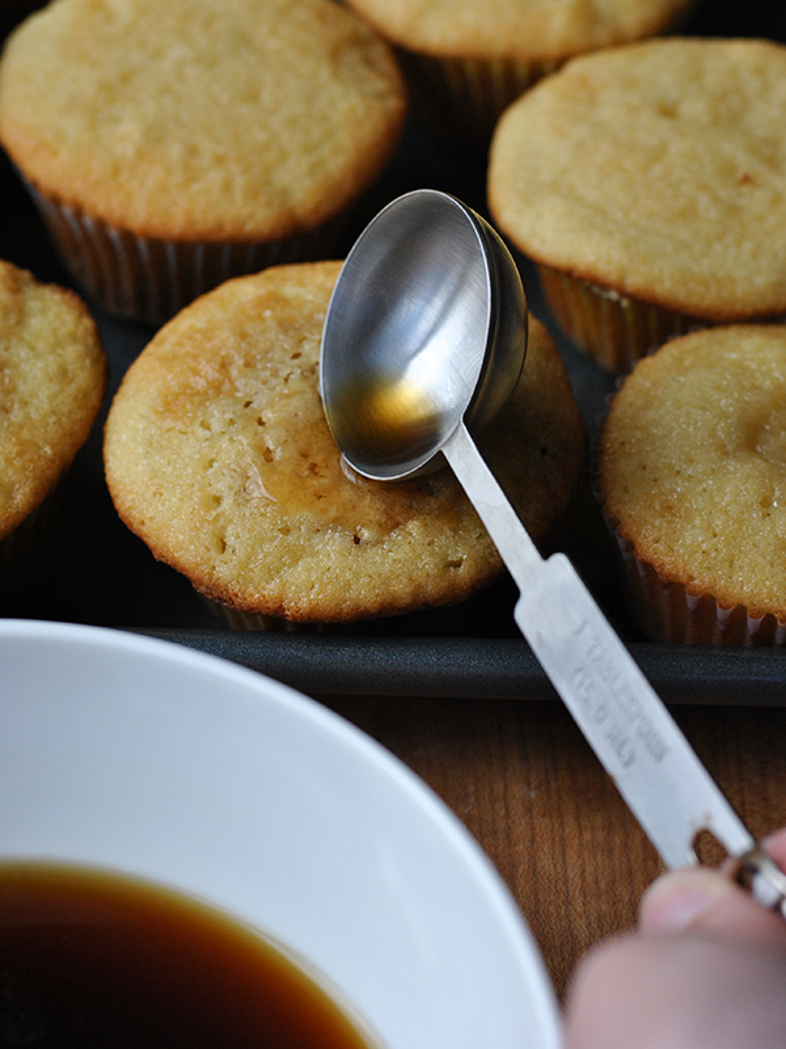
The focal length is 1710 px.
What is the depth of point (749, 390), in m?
0.268
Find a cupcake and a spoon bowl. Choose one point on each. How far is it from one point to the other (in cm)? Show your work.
Cupcake: pixel (290, 479), depth ~ 25.4 cm
Spoon bowl: pixel (419, 336), depth ~ 25.4 cm
Offset in the image plane ~ 2.9 cm
Depth offset = 25.4 - 25.4 = 0.0 cm
Straight-line distance = sqrt(offset in the image plane**2 + depth offset**2) = sqrt(2.9**2 + 0.0**2) = 2.9 cm
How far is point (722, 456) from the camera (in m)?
0.261
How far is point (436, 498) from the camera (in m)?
0.253
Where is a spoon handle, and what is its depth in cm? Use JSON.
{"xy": [600, 681], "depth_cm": 20.3}
